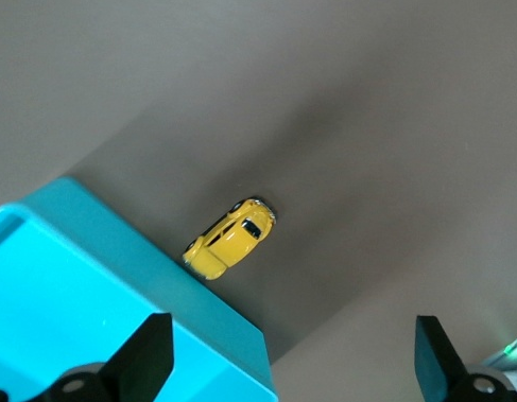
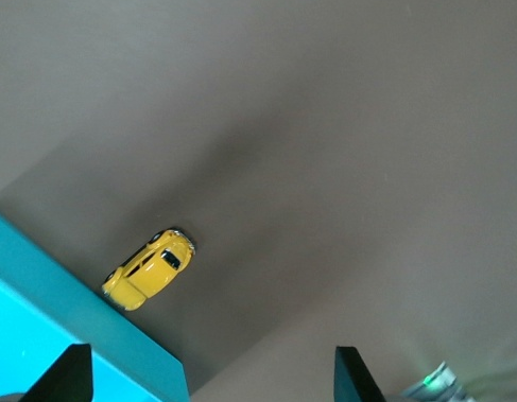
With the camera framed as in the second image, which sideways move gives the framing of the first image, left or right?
left

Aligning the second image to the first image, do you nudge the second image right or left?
right

